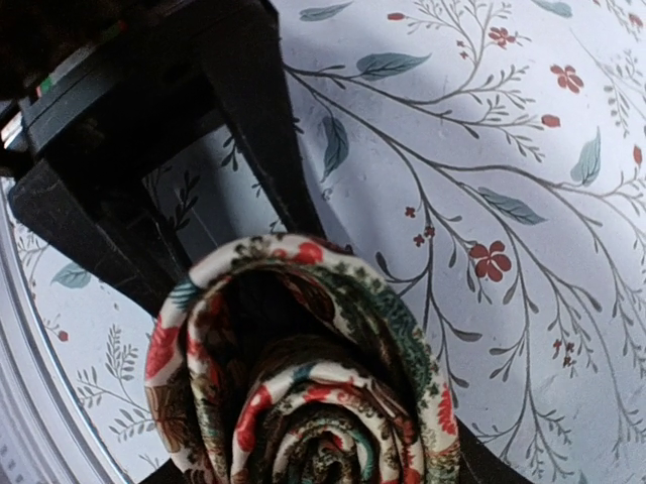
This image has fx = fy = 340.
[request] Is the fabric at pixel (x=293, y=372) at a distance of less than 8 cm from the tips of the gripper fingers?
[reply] Yes.
